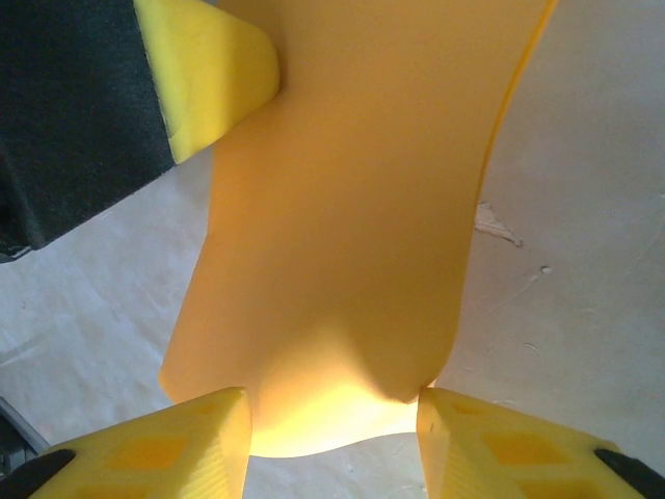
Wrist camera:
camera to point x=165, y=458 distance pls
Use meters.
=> Roughly 0.064 meters
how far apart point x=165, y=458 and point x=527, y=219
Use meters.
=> Roughly 0.080 meters
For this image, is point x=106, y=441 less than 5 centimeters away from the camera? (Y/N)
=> N
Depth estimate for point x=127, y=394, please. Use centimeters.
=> Roughly 18.9 centimeters
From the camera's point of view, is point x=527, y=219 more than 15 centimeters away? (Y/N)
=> N
